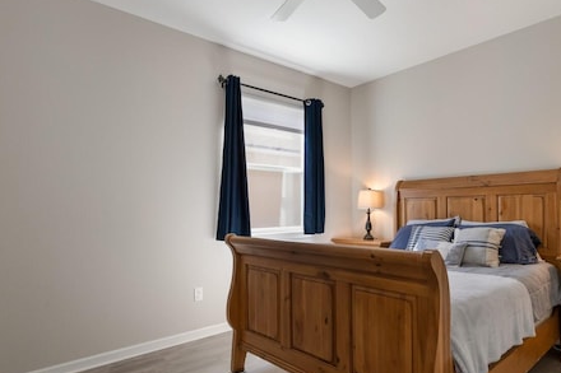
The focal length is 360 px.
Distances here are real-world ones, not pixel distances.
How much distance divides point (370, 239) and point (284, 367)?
2417mm

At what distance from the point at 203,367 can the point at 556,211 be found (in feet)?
10.2

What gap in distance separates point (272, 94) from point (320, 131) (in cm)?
74

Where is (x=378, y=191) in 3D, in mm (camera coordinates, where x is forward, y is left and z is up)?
(4289, -1204, -73)

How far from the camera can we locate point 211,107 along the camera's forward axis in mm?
3493

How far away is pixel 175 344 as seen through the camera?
308cm

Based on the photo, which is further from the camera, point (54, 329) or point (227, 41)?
point (227, 41)

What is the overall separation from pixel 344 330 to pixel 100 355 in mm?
2031

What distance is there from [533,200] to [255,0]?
113 inches

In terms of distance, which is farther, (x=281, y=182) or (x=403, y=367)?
(x=281, y=182)

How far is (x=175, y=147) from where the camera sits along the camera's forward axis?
326 cm

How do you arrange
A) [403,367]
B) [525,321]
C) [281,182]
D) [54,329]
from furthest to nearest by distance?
[281,182] > [54,329] > [525,321] > [403,367]

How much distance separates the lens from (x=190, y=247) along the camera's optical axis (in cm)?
328

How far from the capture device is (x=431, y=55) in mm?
3822

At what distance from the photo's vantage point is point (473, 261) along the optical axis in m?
2.67

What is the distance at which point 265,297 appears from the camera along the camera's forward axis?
90.9 inches

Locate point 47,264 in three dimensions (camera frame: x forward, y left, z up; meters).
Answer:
(2.60, 1.63, -0.56)

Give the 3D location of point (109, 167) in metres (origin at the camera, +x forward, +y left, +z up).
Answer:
(2.91, 1.33, 0.14)

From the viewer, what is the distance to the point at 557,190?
2.85 m

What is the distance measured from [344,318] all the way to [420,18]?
2.64m

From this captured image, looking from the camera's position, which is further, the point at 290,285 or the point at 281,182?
the point at 281,182

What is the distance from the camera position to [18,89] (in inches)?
103

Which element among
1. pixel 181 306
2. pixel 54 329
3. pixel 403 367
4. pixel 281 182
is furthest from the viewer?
pixel 281 182
